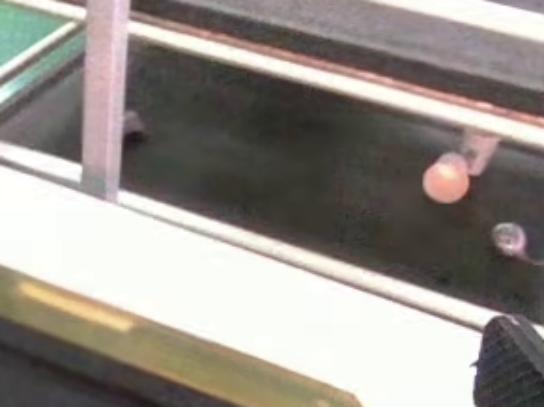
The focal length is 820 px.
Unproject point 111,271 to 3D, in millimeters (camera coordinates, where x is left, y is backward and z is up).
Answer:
(110, -545, -47)

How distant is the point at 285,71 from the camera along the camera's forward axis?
1008 millimetres

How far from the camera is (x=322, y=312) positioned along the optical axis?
0.567 metres

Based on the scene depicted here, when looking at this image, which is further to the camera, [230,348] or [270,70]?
[270,70]

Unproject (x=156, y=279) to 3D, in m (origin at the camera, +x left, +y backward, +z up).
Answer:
(0.080, -0.553, -0.052)

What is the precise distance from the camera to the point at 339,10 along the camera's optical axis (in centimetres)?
101.6

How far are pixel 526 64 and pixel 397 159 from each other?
0.572 metres

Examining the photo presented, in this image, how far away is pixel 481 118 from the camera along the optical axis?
3.158ft

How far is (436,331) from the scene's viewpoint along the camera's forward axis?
22.88 inches

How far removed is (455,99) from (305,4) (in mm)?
211

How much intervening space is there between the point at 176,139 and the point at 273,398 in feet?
3.317

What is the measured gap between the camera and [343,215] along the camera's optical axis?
1.344 metres

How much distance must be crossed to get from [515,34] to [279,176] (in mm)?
542

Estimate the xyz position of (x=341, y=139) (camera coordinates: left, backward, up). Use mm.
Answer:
(-122, -1547, 114)

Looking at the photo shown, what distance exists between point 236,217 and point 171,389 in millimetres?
840

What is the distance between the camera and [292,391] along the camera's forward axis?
1.496 ft

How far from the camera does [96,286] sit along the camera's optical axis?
0.528 meters

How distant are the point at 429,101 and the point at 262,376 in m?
0.583

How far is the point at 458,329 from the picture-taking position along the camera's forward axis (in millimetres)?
588
